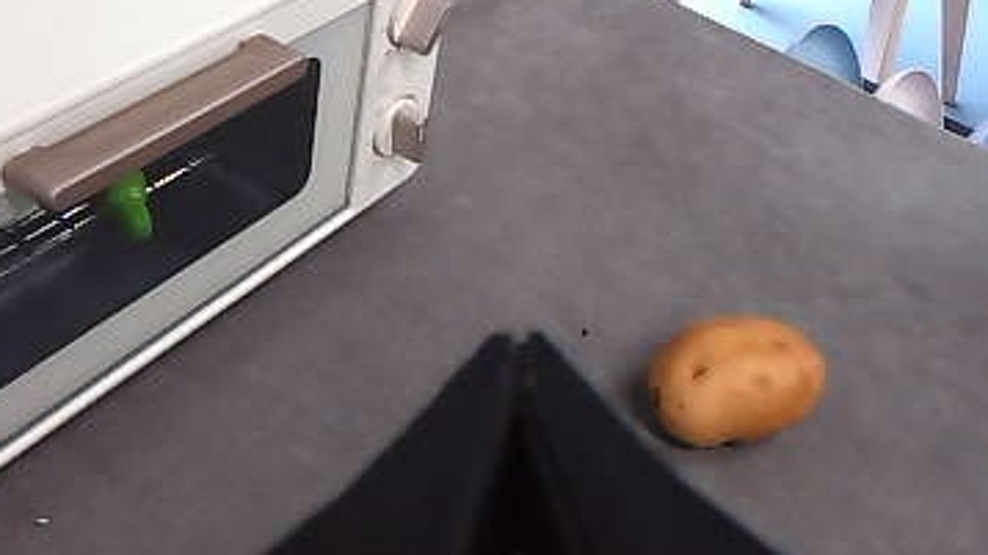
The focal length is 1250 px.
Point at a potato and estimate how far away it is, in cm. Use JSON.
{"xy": [735, 376], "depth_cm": 62.3}
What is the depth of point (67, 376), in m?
0.557
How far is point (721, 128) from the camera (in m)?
0.887
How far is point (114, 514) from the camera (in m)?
0.559
